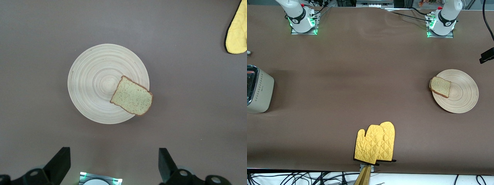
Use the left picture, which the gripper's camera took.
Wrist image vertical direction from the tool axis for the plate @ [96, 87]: up
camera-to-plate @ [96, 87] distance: 57.8 cm
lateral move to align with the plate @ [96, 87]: left 9.9 cm
